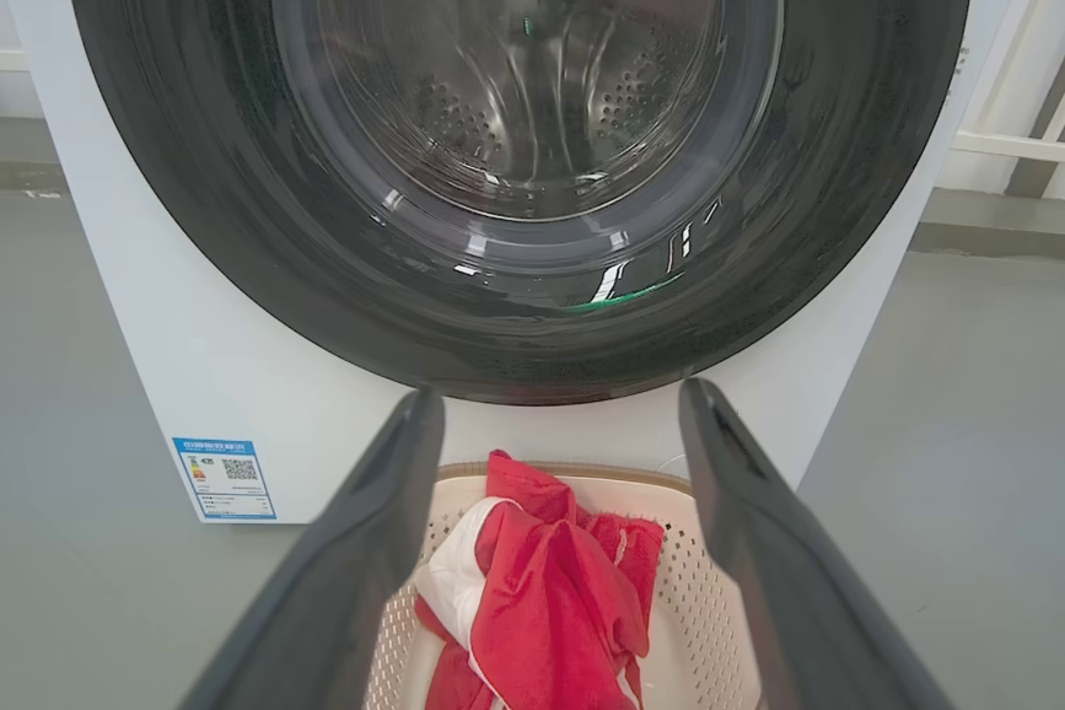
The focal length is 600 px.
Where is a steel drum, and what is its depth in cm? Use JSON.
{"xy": [530, 111], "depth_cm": 38.6}
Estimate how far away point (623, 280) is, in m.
0.411
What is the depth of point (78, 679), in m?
0.433
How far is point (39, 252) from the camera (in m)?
0.910
